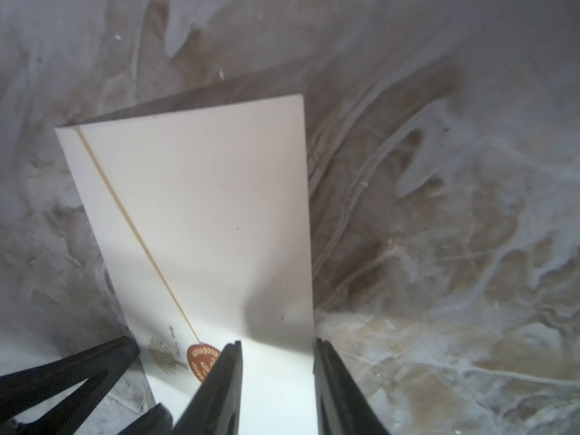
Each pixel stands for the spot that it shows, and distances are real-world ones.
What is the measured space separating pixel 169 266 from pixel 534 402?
0.170 m

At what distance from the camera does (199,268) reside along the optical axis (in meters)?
0.110

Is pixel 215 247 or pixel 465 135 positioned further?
pixel 215 247

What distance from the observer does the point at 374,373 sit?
119mm

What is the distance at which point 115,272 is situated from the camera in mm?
121

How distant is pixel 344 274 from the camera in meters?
0.103

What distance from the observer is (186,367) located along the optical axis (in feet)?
0.440

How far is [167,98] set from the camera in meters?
0.088

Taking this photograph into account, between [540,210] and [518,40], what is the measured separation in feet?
0.161

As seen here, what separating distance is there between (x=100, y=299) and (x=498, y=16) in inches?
7.77

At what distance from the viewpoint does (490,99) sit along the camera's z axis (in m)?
0.076

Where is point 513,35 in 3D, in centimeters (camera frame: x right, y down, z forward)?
(6.1, -4.7, 7.0)

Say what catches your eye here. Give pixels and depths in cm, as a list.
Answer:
- seal (200, 357): 12.9 cm

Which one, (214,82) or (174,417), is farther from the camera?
(174,417)

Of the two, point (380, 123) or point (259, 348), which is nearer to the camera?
point (380, 123)

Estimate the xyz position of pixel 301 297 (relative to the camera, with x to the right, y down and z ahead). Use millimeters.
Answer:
(5, 33, 108)

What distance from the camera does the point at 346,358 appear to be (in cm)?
11.8

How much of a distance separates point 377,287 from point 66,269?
0.525ft
